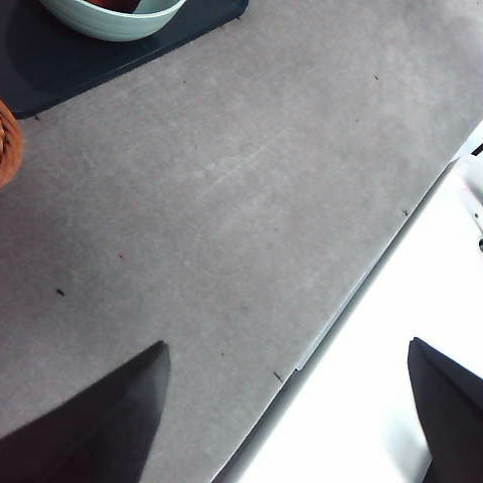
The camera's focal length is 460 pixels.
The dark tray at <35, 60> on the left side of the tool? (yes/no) Yes
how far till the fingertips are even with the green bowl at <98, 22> Approx. 23.3 centimetres.
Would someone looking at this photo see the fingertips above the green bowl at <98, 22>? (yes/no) No.
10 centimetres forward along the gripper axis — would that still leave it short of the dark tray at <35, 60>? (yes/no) Yes
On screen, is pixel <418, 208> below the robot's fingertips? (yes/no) No.
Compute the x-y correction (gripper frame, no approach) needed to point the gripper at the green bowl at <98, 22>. You'd move 12.9 centimetres left and 10.1 centimetres up.
